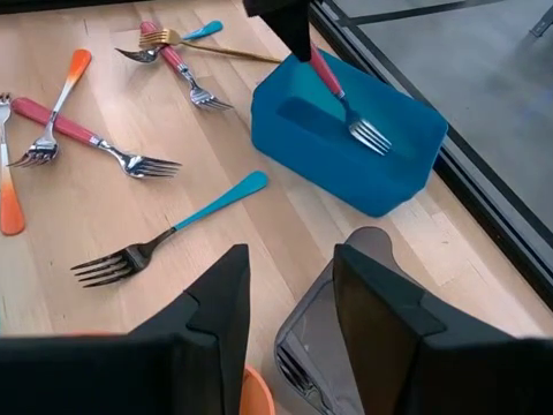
Prompt: How much more depth does the surface at (523, 297) have than the surface at (187, 354)? Use meters. Answer in JSON.
Response: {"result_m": 0.351}

Prompt: How much more depth does the surface at (545, 57) have than the surface at (418, 210)? Use meters. Answer in JSON.
Response: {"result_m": 2.029}

Prompt: How much more depth does the surface at (513, 99) have than the surface at (360, 203)? Use meters. Answer in JSON.
Response: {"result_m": 1.726}

Prompt: how far away is the surface at (28, 186) from the camera in this shot
Use meters. Answer in JSON.
Response: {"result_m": 0.327}

Prompt: Using depth, how far is the surface at (360, 203) from the surface at (513, 99)? Use meters. Answer in JSON.
Response: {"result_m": 2.192}

